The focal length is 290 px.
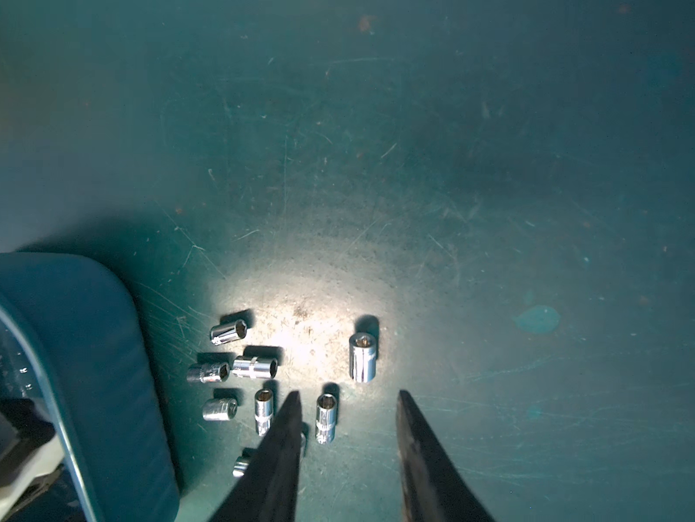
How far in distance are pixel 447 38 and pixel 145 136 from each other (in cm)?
16.9

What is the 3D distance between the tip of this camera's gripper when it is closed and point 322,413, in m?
0.096

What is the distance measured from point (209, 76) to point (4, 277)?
0.465ft

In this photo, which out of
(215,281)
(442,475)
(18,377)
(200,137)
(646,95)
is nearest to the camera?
(442,475)

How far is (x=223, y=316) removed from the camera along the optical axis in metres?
0.190

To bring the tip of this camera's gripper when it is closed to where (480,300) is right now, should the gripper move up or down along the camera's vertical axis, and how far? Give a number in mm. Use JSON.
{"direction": "up", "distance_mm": 29}

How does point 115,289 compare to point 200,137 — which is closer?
point 200,137

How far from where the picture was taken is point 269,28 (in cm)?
14.0

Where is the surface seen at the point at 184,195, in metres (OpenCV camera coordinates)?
(-0.098, -0.037, 0.172)

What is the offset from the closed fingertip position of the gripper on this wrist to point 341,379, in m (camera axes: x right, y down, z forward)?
(-0.002, 0.022, 0.090)

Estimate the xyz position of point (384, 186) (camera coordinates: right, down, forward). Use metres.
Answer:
(0.019, -0.036, 0.151)

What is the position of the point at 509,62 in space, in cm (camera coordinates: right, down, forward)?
(7.1, -8.1, 12.8)

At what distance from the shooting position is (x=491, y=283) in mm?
155

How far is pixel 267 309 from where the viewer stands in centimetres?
18.2

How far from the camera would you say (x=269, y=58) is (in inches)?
5.66

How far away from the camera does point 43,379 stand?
13.8 cm

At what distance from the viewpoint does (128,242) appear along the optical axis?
0.614ft

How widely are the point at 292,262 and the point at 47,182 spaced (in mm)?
173

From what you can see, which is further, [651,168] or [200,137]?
[200,137]

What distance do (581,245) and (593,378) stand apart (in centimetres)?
6.9

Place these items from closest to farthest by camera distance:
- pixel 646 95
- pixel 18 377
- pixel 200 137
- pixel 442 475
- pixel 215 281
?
pixel 442 475, pixel 646 95, pixel 200 137, pixel 215 281, pixel 18 377

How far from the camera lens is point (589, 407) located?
164mm

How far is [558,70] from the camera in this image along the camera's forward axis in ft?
0.412

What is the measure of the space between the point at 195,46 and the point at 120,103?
0.058 metres

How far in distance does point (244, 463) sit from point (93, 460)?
9.1cm

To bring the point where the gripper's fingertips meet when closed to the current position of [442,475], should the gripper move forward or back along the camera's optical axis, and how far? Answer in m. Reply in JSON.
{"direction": "back", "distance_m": 0.031}

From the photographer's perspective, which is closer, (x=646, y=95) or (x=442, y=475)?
(x=442, y=475)
